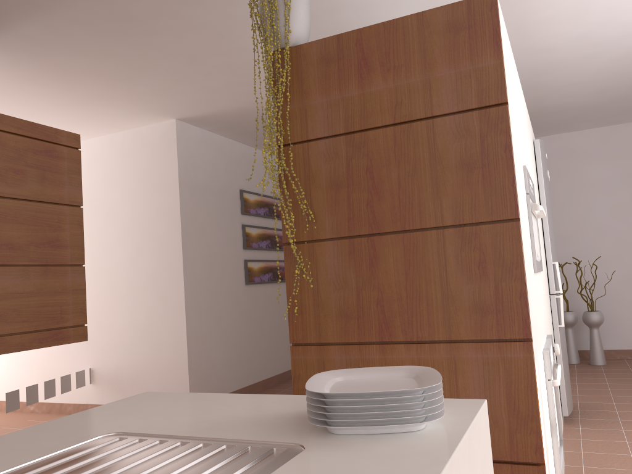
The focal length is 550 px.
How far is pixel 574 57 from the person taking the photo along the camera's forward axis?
12.8 feet

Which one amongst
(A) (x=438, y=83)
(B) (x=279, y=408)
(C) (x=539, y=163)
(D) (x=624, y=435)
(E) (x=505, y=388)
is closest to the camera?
(B) (x=279, y=408)

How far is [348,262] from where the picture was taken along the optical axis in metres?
2.08

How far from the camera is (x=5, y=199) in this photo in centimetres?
274

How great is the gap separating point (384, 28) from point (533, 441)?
155 centimetres

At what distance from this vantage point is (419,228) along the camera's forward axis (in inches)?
77.7

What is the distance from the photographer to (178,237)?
4.56m

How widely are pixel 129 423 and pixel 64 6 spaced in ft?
8.00

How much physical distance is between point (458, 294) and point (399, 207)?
1.24 feet

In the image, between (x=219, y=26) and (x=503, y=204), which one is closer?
(x=503, y=204)

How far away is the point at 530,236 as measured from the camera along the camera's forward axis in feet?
7.55

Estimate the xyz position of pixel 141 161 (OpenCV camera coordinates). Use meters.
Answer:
(-1.52, -0.66, 4.77)

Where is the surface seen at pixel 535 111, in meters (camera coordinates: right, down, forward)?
(2.08, -1.19, 5.18)

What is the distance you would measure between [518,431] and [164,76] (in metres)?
3.08

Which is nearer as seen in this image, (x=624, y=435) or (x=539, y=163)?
(x=624, y=435)

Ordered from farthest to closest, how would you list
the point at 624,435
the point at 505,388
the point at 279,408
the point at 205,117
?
the point at 205,117 → the point at 624,435 → the point at 505,388 → the point at 279,408

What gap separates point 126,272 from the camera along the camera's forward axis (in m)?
4.79

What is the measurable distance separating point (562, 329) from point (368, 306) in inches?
87.7

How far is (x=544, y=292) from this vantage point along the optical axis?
3.01 meters

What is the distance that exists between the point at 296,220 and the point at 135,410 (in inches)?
45.5

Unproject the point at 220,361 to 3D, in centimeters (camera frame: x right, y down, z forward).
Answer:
(-85, 111, 487)

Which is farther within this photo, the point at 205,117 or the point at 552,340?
the point at 205,117

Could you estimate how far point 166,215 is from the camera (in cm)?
463
